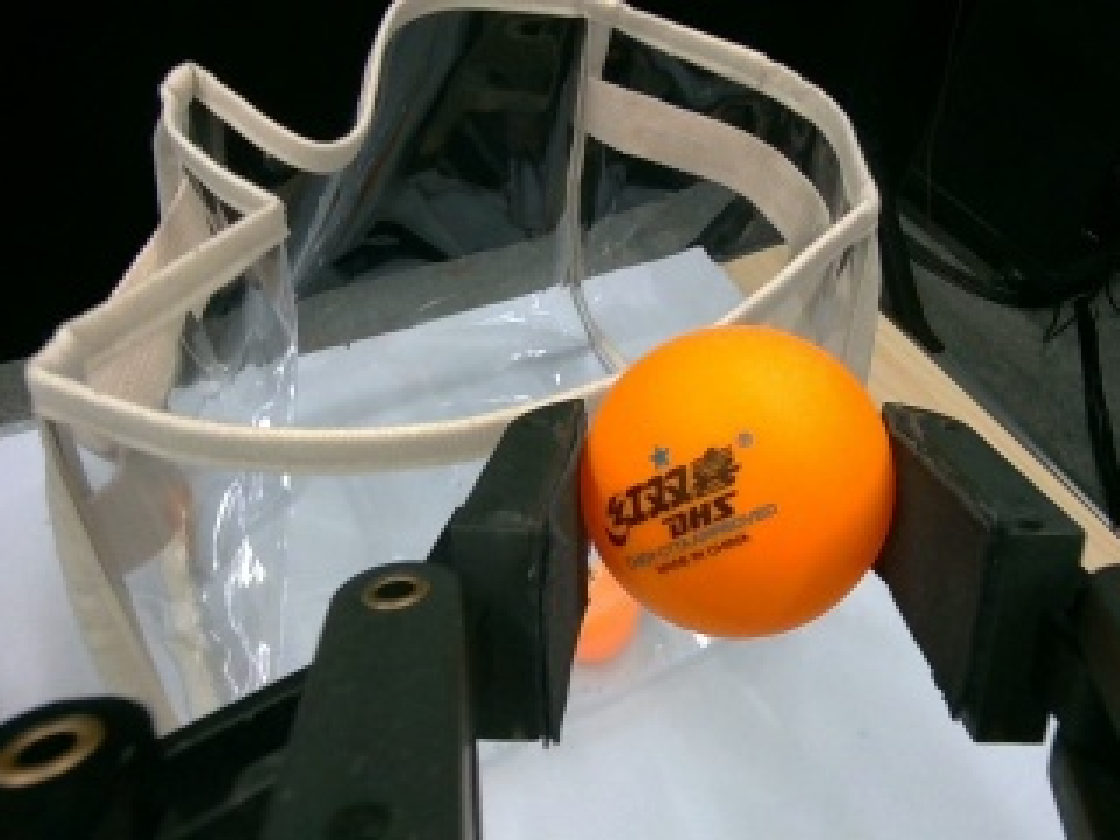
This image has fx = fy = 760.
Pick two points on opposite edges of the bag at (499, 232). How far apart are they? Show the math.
Real size ≈ 25.7 cm
Edge pixels: (47, 465), (800, 77)
Size in pixels = √((800 - 47)² + (465 - 77)²) = 847 px
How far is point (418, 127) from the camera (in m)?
0.326
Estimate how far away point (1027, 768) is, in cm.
31.8
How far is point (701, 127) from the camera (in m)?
0.320
